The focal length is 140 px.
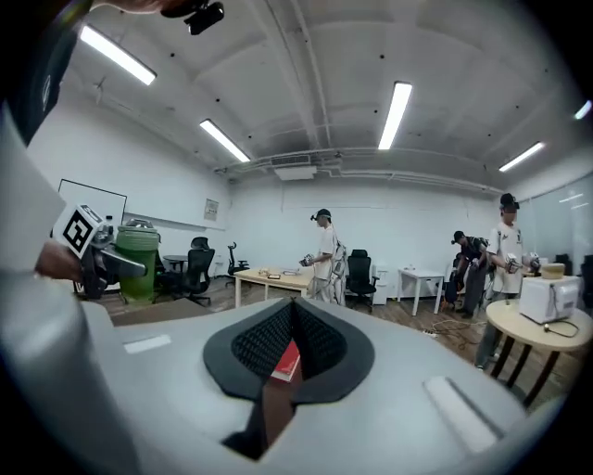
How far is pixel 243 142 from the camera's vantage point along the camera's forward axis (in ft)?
9.327

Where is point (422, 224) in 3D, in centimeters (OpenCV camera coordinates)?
(300.2, -20.6, 264.7)

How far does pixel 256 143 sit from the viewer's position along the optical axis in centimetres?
292.3

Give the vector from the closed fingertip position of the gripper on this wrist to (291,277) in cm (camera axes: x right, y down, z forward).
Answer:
(-4.3, 54.9, 171.3)

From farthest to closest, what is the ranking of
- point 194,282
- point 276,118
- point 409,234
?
1. point 409,234
2. point 276,118
3. point 194,282

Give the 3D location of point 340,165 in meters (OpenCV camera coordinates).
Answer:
(0.980, -1.453, 2.786)

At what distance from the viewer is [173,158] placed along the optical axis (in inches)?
91.24

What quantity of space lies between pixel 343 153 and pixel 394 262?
2.707 m

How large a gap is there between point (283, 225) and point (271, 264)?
107.9cm

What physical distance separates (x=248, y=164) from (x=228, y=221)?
1.896m

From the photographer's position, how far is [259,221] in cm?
389.3

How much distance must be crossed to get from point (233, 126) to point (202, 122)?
3.148ft

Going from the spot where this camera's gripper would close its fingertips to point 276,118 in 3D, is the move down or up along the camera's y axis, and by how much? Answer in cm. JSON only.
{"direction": "up", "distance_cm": 225.0}

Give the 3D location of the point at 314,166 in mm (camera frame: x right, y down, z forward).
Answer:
(425, -1452, 2890)

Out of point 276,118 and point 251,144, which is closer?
point 276,118

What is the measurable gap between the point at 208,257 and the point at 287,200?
94.64 inches

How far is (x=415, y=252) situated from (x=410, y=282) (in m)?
0.711

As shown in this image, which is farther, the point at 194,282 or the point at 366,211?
the point at 366,211

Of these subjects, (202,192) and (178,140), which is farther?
(202,192)

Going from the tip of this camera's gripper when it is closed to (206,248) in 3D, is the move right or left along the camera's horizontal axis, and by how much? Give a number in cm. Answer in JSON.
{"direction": "left", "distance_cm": 146.5}

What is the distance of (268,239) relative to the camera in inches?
147.91

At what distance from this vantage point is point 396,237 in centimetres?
282.7

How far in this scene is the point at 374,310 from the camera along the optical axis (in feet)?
7.672

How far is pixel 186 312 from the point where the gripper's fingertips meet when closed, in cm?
91.4

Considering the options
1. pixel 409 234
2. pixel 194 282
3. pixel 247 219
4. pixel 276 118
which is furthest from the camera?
pixel 247 219

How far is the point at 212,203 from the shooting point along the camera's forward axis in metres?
3.637

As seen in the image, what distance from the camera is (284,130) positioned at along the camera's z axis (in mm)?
2564
